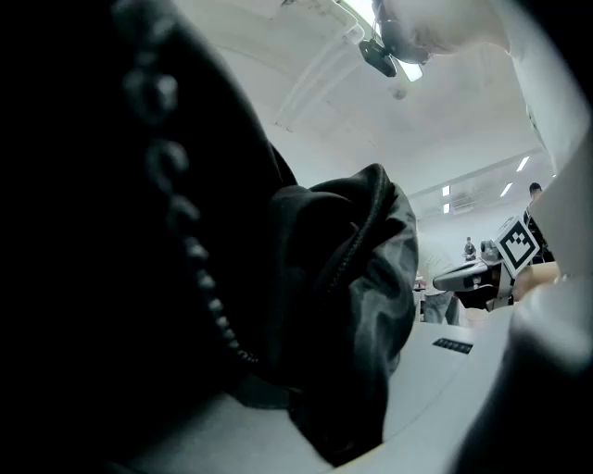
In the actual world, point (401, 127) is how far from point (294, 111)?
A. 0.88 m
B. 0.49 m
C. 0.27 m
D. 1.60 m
D.
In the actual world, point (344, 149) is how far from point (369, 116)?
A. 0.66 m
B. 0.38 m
A.
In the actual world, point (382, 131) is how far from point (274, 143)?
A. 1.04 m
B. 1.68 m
B.
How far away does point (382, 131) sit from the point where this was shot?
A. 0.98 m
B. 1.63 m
B.
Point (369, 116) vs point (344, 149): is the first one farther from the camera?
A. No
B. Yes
A.
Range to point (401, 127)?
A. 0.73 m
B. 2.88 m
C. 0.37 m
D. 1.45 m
D.
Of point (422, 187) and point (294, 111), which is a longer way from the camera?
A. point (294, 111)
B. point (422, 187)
B.
